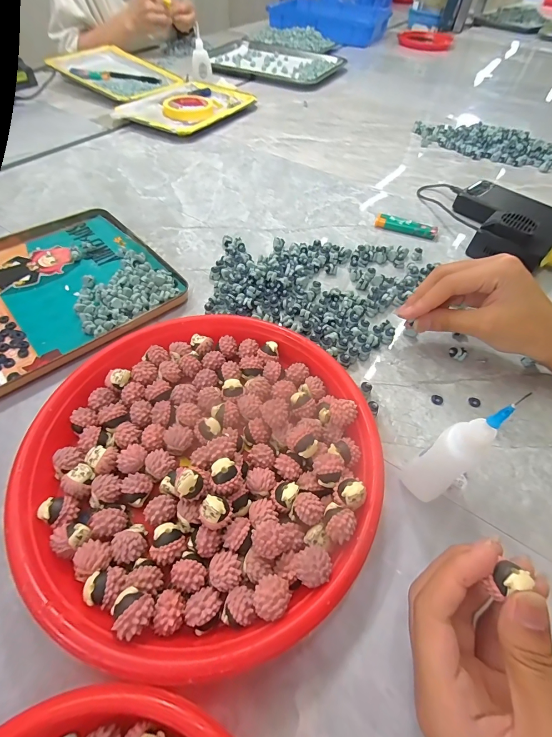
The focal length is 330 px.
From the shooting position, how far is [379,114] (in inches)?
28.70

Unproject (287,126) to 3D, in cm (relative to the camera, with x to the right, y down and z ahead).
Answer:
(2.3, -48.5, 66.4)

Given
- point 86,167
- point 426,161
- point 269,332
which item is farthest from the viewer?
point 426,161

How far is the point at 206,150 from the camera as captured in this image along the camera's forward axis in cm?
58.1

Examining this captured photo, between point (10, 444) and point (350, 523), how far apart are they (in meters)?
0.252

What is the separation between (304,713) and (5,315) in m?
0.391

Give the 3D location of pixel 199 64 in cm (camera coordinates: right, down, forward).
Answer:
(-17.9, -70.7, 77.1)

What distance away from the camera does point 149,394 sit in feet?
0.839

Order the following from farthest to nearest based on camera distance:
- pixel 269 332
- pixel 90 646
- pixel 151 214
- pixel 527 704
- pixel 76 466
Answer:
pixel 151 214
pixel 269 332
pixel 76 466
pixel 90 646
pixel 527 704

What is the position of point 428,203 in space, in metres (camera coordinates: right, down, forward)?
(0.224, -0.241, 0.485)

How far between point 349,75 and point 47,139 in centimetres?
78.9

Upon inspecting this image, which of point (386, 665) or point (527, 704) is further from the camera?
point (386, 665)

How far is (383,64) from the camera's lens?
1006 millimetres

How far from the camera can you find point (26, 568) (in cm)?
18.0

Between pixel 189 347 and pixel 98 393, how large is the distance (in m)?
0.080

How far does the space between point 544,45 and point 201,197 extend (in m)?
1.683

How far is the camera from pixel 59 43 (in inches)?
35.61

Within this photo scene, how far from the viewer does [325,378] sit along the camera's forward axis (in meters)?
0.271

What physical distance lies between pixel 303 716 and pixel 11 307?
400mm

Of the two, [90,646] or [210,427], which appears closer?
[90,646]

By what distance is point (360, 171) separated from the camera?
1.824ft

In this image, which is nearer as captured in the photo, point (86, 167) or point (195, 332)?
point (195, 332)

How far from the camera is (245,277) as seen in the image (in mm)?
357
